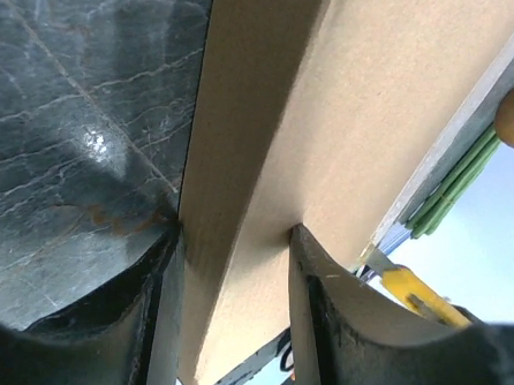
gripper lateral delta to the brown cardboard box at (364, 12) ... 1.0 in right
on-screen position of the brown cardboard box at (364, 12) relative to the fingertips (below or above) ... Above
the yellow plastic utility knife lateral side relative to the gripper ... Right
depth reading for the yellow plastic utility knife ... 10.1 in
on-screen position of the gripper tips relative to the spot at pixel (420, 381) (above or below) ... Above
